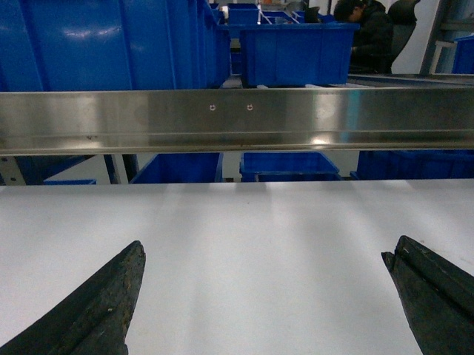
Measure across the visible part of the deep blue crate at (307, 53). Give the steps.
True span ≈ 31.7 cm
Endpoints: (242, 56), (349, 52)
Span in the image = √((349 - 242)² + (56 - 52)²) = 107 px
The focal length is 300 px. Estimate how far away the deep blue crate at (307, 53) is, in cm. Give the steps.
Distance = focal length · true span / span in the image = 300 · 31.7 / 107 = 88.9 cm
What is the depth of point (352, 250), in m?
0.41
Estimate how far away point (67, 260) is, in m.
0.40
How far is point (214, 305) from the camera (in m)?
0.33
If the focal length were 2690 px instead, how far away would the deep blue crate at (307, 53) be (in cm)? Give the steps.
Distance = focal length · true span / span in the image = 2690 · 31.7 / 107 = 796.9 cm
